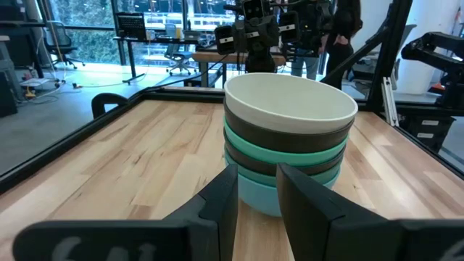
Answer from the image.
**how much to nudge the hand left or right for the white bowl at pixel <291, 104>
[inches]**
right: 2.7 inches

**Compared with the jaws, is the teal bowl at pixel <272, 156> on the left or the right?**
right

**Tell me the along-axis distance from the gripper's tips to the teal bowl at pixel <272, 156>. [inches]**
4.5 inches

